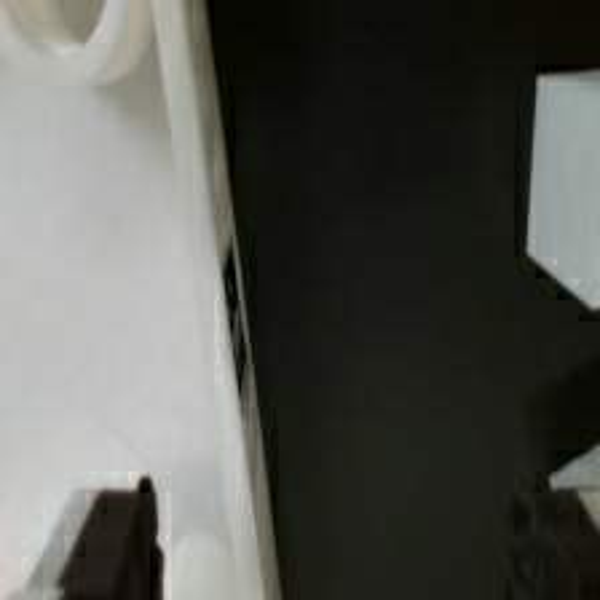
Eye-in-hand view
The point at <502, 529> is less than 9.6 centimetres from camera, true? Return a boolean. false
Estimate how far from the lens the point at <405, 33> is. Give it in cm. Reply in plain English. The depth is 11.8 centimetres.
Does the point at <113, 62> appear deeper in the image than the point at <247, 328>? Return a boolean. false
What's the camera depth reading for the point at <561, 475>, in cm? Reply in plain English. I'd estimate 14.5 centimetres.
How far off is the point at <279, 312> from whoever took this picture, in cm? Reply in plain English. Estimated at 13.1 centimetres.
